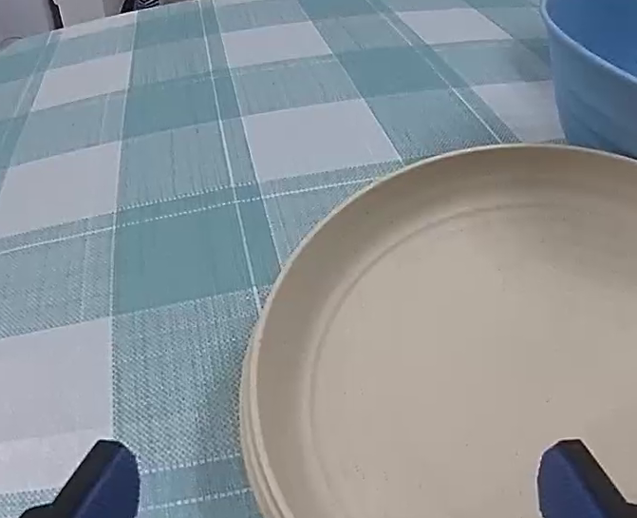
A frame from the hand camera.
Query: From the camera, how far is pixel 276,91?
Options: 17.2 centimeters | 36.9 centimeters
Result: 36.9 centimeters
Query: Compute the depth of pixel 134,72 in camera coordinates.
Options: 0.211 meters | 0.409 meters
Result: 0.409 meters
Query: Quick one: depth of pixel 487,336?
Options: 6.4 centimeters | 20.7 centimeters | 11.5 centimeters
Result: 20.7 centimeters
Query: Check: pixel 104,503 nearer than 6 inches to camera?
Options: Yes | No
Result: Yes
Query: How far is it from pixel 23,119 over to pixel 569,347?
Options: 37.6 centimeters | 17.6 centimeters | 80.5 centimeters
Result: 37.6 centimeters
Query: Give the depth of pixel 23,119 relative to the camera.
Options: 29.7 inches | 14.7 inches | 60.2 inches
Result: 14.7 inches
